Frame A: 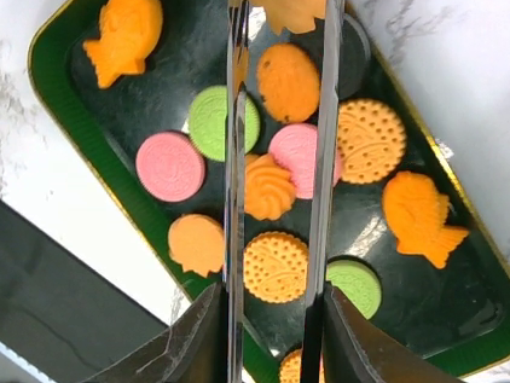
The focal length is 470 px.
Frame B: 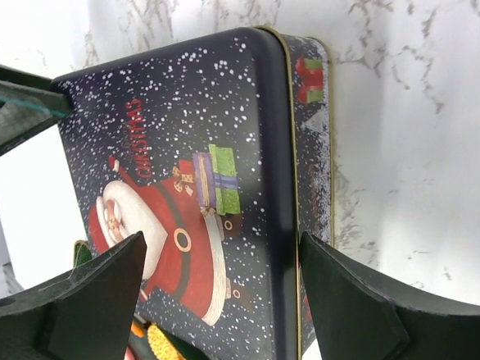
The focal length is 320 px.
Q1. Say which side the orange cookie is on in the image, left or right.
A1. left

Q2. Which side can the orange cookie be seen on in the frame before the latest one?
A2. right

